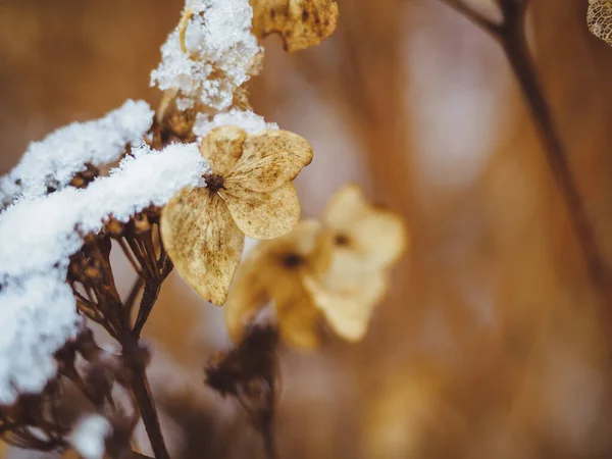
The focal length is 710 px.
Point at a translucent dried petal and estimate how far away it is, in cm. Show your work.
Pixel: (202, 242)
Edge pixels: (186, 189), (221, 304)
Span in pixels = sqrt((221 - 186)^2 + (304 - 189)^2) = 120 px
True span: about 1.7 cm
Depth = focal length * true span / span in pixels = 710 * 1.7 / 120 = 10.1 cm
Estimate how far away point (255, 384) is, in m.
0.14
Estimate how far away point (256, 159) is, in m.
0.10
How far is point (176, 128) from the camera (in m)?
0.11
